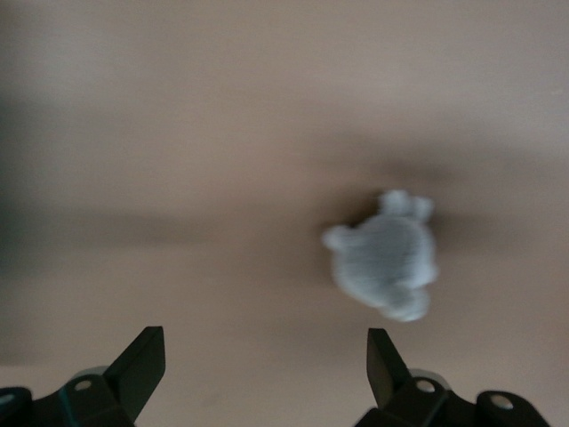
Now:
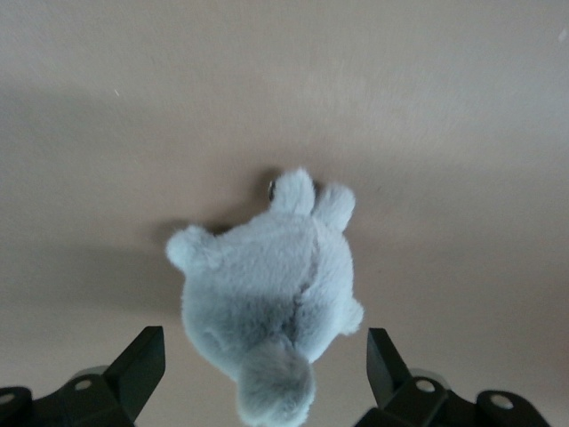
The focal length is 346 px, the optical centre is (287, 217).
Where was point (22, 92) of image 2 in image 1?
[249, 157]
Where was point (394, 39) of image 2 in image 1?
[447, 107]
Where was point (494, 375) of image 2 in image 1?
[519, 314]
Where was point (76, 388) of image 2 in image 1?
on the gripper
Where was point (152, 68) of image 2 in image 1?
[313, 138]
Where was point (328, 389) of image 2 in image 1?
[407, 322]
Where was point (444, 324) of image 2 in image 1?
[483, 278]
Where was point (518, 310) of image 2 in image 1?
[534, 267]
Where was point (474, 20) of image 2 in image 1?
[495, 90]
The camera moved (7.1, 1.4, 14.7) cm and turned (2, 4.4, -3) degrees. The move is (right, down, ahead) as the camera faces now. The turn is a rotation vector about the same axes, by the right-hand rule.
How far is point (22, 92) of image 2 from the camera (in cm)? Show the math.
Same point in image 1: (249, 157)
Lens distortion: small
With the camera's turn undone = (249, 157) rotated by (-2, -4.4, 3) degrees = (225, 166)
Shift in x = 225 - 22 = 203 px
Pixels from centre = 225 - 287 = -62 px
Depth = (focal length * move right - pixels from centre * move ahead) / shift = (346 * 7.1 - (-62) * 14.7) / 203 = (2456.6 - (-911.4)) / 203 = 3368 / 203 = 16.6 cm
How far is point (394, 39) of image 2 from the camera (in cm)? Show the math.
Same point in image 1: (447, 107)
Lens distortion: small
With the camera's turn undone = (447, 107) rotated by (-2, -4.4, 3) degrees = (419, 131)
Shift in y = 131 - 39 = 92 px
Pixels from centre = 131 - 217 = -86 px
Depth = (focal length * move down - pixels from centre * move ahead) / shift = (346 * 1.4 - (-86) * 14.7) / 92 = (484.4 - (-1264.2)) / 92 = 1748.6 / 92 = 19.0 cm
